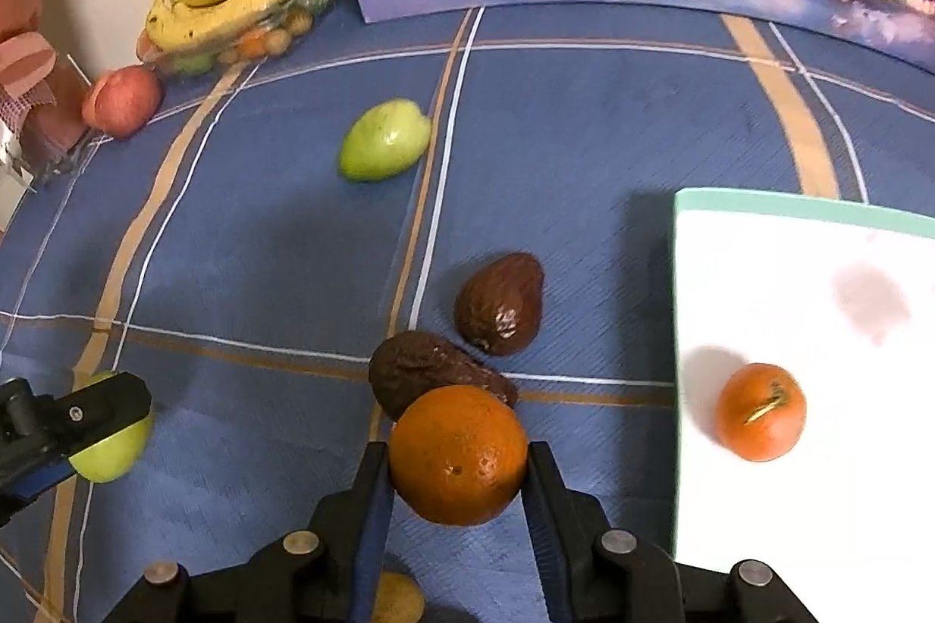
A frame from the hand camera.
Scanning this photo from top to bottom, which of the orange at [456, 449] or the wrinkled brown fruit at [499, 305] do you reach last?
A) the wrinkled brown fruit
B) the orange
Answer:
B) the orange
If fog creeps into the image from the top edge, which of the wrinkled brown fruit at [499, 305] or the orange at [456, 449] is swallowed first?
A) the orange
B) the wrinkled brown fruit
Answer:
B) the wrinkled brown fruit
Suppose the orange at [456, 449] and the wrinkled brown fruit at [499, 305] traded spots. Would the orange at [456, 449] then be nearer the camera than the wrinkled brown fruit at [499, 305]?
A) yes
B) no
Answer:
B) no
